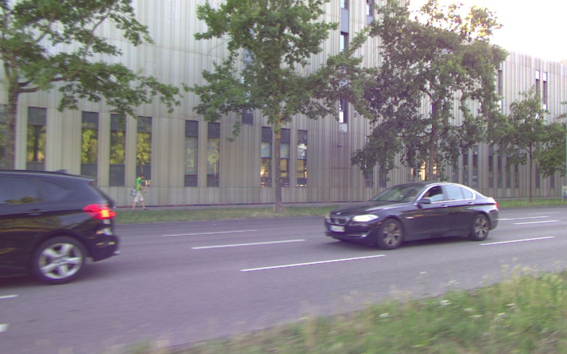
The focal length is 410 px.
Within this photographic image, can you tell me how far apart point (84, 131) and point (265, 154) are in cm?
1024

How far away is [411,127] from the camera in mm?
20267

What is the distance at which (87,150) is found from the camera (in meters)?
21.5

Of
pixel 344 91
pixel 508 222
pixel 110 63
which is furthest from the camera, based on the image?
pixel 344 91

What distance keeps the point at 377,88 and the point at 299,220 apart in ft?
34.7

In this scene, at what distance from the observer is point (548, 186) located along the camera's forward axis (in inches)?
1614

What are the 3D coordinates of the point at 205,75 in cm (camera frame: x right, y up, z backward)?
(-369, 469, -1969)

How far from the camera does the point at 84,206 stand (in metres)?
6.11

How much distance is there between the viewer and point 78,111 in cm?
2102

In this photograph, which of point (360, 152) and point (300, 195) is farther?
point (300, 195)

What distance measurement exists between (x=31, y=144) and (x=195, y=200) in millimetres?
8334

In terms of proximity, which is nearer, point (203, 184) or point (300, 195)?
point (203, 184)

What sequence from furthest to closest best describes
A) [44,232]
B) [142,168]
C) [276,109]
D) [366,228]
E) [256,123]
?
1. [256,123]
2. [142,168]
3. [276,109]
4. [366,228]
5. [44,232]

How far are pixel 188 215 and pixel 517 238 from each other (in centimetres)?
1103

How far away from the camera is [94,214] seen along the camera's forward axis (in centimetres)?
616

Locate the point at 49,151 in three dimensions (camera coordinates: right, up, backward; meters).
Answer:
(-11.34, 1.19, -20.47)

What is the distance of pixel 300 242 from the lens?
31.3 ft

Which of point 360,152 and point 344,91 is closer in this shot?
point 344,91

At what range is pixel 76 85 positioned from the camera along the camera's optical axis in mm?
17466

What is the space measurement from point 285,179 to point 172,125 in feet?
25.5

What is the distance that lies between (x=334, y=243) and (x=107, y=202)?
4.86 metres

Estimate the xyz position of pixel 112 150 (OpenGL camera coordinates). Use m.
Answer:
(-8.97, 1.36, -22.03)

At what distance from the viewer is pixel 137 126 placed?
2237 centimetres
